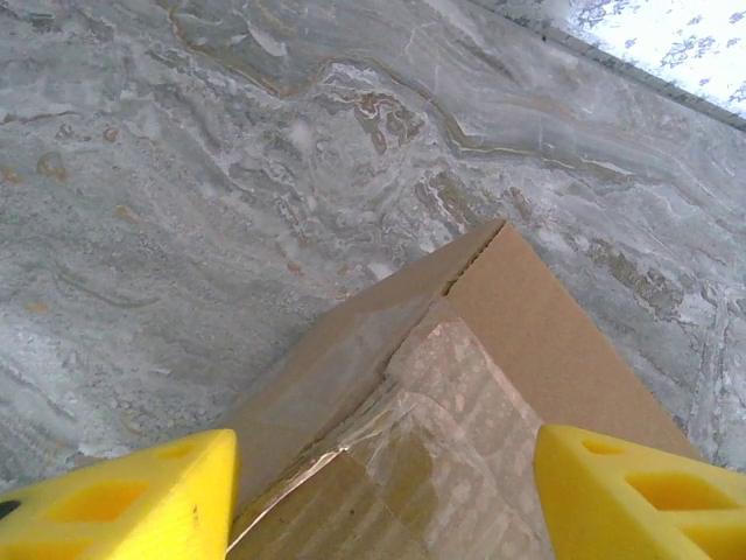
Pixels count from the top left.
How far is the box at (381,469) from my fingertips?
1.6cm
